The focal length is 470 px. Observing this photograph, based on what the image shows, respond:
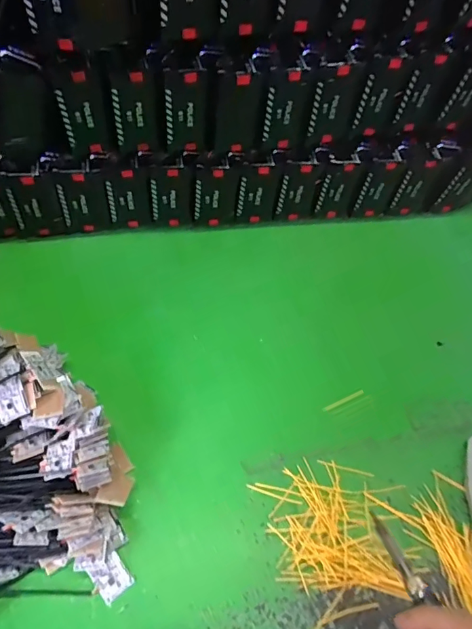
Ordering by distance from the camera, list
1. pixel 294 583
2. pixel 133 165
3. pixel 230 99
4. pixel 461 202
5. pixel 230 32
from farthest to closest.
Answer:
pixel 461 202, pixel 133 165, pixel 230 99, pixel 230 32, pixel 294 583

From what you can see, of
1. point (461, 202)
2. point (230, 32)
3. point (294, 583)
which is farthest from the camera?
point (461, 202)

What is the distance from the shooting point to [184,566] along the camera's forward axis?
15.14 inches

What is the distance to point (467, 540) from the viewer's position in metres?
0.405

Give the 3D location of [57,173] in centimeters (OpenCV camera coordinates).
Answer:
(-20.8, -16.5, 54.7)

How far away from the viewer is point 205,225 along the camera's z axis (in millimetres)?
656

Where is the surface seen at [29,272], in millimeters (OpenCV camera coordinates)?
(-260, -53, 591)

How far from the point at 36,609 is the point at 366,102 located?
23.44 inches

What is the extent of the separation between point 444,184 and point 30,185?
0.551m

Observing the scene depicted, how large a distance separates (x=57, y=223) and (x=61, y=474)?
0.338 meters

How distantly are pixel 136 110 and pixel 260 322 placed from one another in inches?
10.73

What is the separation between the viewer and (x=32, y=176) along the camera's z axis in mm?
539

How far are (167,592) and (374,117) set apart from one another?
1.799 ft

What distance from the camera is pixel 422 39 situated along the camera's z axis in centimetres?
50.2

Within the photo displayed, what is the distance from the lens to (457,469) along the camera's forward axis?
453 mm

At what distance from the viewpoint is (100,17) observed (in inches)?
16.06

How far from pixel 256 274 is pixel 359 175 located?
0.623 ft

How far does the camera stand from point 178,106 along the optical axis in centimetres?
50.2

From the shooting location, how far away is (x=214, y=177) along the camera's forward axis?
1.909 ft

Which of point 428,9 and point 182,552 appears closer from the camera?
point 182,552

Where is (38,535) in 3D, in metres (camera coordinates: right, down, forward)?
(-0.156, 0.174, 0.370)

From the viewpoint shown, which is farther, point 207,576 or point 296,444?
point 296,444

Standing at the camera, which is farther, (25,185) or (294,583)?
(25,185)
